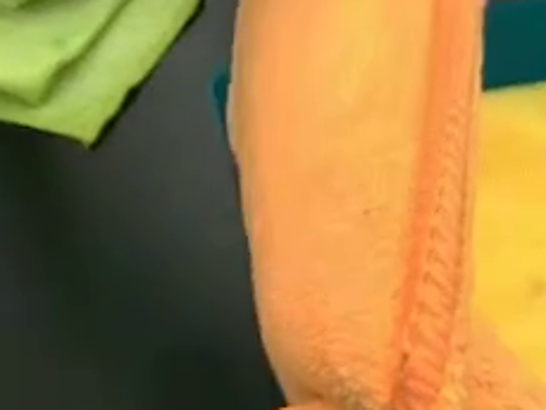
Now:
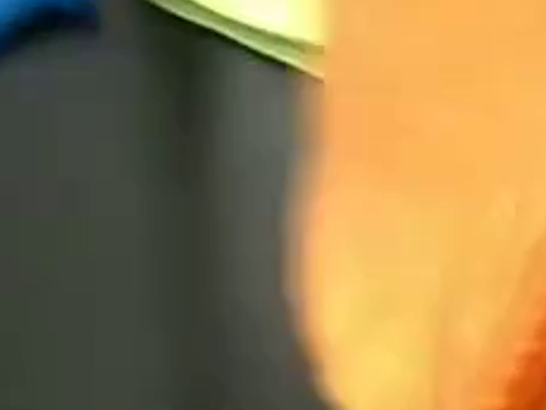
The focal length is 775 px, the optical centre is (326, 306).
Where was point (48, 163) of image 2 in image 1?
out of view
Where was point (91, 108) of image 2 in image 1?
out of view
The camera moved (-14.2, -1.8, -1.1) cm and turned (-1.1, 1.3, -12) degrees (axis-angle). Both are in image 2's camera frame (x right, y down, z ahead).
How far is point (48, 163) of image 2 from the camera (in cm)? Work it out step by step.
In image 1: out of view, so can't triangulate
Estimated depth ≈ 33.2 cm
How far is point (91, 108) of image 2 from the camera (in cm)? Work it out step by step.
In image 1: out of view, so can't triangulate
Estimated depth ≈ 35.3 cm
